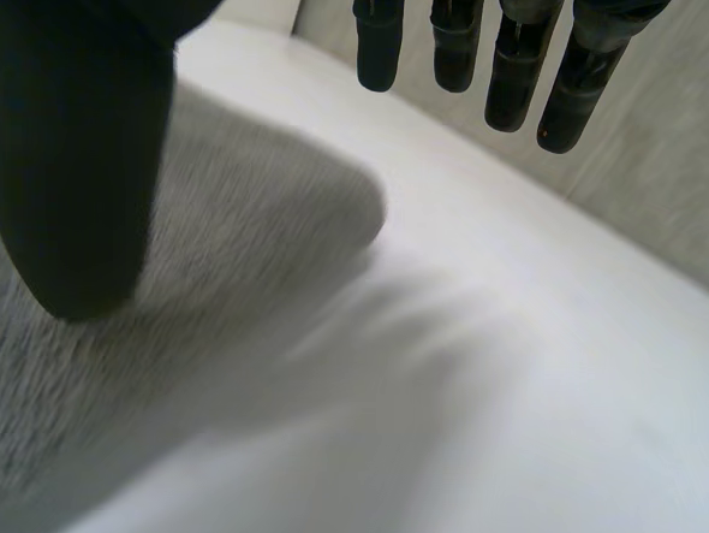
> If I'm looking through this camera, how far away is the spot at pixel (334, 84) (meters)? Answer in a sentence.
The distance from the camera to the spot at pixel (334, 84) is 0.660 meters.
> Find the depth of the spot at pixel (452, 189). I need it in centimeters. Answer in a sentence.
Along the camera's viewing axis, the spot at pixel (452, 189) is 48.9 centimeters out.
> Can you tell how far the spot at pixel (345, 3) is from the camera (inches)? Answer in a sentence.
The z-distance from the camera to the spot at pixel (345, 3) is 30.3 inches.
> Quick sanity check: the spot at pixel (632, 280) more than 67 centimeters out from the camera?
No
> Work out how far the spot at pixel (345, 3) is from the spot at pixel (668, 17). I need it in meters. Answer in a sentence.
The spot at pixel (668, 17) lies at a distance from the spot at pixel (345, 3) of about 0.482 meters.
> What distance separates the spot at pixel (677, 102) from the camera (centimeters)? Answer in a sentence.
Relative to the camera, the spot at pixel (677, 102) sits at a depth of 48.7 centimeters.
